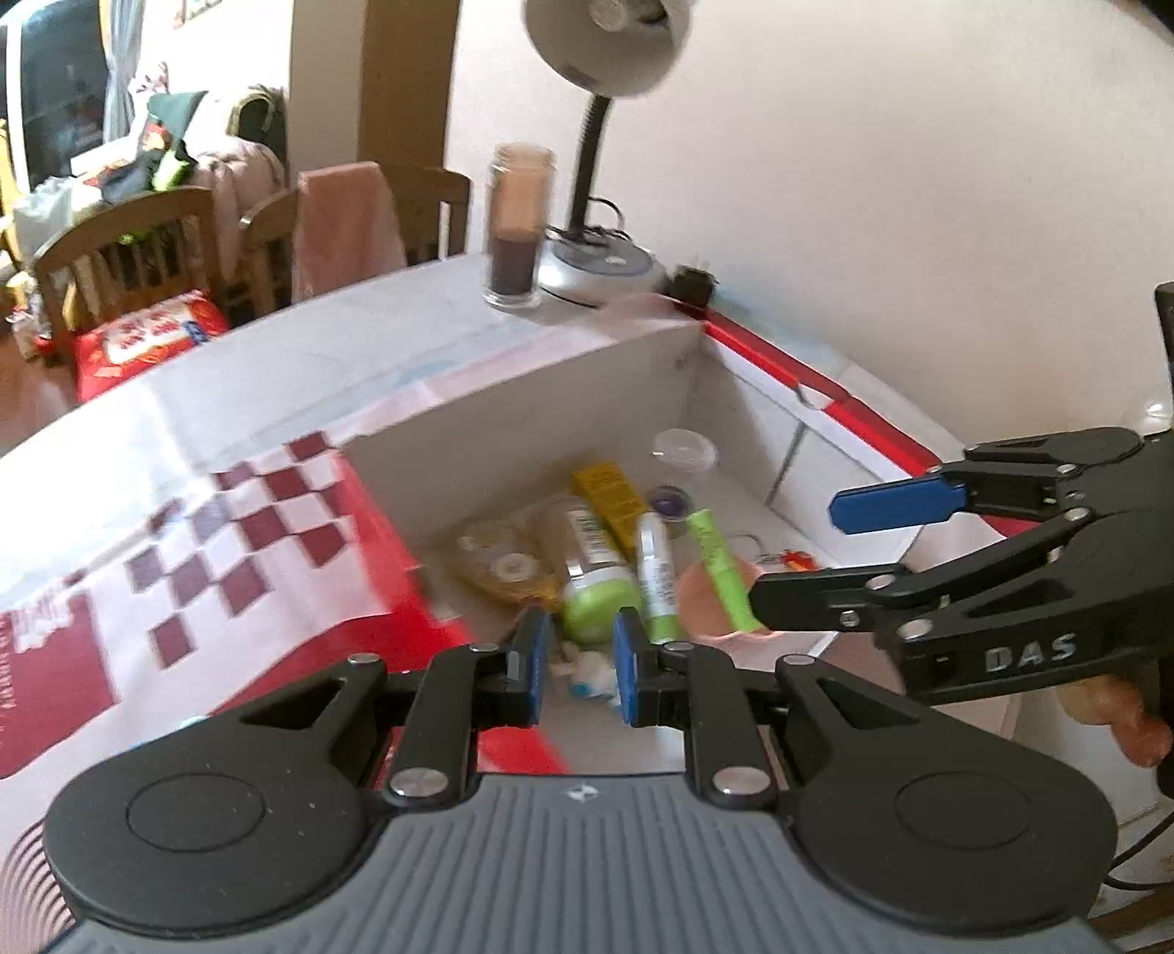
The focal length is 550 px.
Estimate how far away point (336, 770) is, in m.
0.06
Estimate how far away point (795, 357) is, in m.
0.60
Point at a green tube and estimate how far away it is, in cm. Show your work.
Position in the image: (715, 555)
Edge pixels: (695, 511), (750, 631)
Size in pixels = sqrt((750 - 695)**2 + (631 - 511)**2) = 132 px
Physical size ~ 8.0 cm
Depth = focal length * physical size / size in pixels = 550 * 8.0 / 132 = 33.3 cm
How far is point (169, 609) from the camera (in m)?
0.27
